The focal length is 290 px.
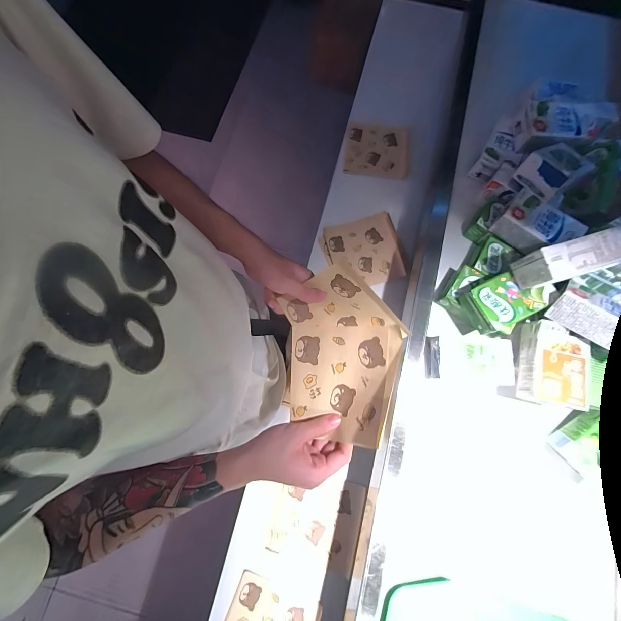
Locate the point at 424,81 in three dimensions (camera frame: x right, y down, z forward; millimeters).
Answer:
(410, -823, 1047)

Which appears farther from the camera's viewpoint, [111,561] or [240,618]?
[111,561]

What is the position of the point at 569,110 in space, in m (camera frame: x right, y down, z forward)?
(0.416, -0.320, 0.467)

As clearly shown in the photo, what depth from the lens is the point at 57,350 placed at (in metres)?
0.17

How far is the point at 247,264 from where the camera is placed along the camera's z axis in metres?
0.39

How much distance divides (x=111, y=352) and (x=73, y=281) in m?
0.05

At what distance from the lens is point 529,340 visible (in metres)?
0.41

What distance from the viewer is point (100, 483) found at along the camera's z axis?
12.22 inches

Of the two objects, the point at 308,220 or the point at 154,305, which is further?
the point at 308,220

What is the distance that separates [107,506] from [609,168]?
2.609ft

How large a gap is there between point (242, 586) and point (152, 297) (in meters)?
0.52

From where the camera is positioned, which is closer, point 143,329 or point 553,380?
point 143,329

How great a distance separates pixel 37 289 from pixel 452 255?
20.99 inches

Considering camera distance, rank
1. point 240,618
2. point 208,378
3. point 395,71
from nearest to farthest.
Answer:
point 208,378
point 240,618
point 395,71

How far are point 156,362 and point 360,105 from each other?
4.605 feet

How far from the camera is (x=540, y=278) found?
0.36m

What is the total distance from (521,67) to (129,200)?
3.533ft

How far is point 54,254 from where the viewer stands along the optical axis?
0.17 m

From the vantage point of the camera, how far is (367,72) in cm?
111.9

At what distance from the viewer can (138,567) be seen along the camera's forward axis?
136.3 centimetres

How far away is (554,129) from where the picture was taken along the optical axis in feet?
1.53

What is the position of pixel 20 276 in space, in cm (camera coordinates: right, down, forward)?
(-14.9, -1.7, 15.0)

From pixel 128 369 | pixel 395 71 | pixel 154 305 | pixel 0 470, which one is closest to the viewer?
pixel 0 470
